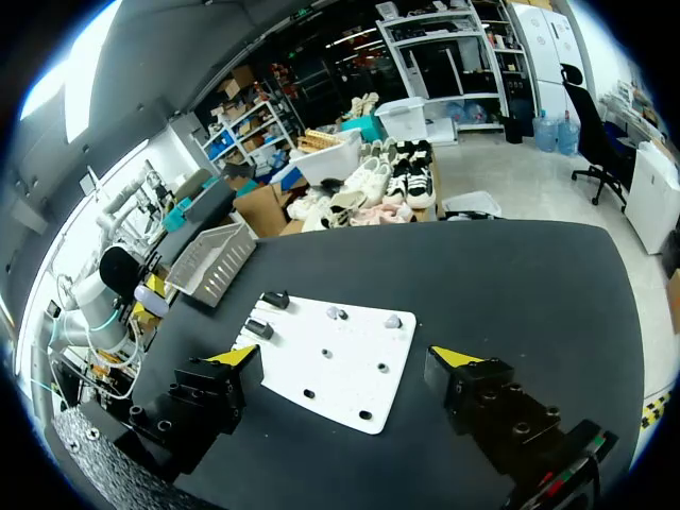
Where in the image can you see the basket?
[210, 261]

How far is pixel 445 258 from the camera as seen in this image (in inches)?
12.54

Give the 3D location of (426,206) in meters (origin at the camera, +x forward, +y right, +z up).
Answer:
(0.787, 0.309, 0.227)

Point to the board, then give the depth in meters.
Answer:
(320, 366), 0.277 meters

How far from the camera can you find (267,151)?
329.6 cm

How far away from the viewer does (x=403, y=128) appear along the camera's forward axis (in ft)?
3.70

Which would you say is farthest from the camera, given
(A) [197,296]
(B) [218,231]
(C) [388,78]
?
(C) [388,78]

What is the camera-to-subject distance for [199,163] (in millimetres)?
3817

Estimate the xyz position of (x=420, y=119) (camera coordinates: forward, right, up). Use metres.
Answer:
(1.059, 0.444, 0.867)

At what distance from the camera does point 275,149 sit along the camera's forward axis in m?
3.35

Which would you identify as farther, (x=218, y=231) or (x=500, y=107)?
(x=500, y=107)

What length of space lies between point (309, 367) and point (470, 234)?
1.054 feet

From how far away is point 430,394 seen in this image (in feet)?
0.67

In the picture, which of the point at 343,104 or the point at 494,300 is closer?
the point at 494,300

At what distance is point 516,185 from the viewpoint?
136.7cm

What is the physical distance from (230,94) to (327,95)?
5.523 ft

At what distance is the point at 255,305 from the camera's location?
41.4 centimetres

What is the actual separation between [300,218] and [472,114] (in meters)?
2.60

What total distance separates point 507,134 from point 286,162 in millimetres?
3266
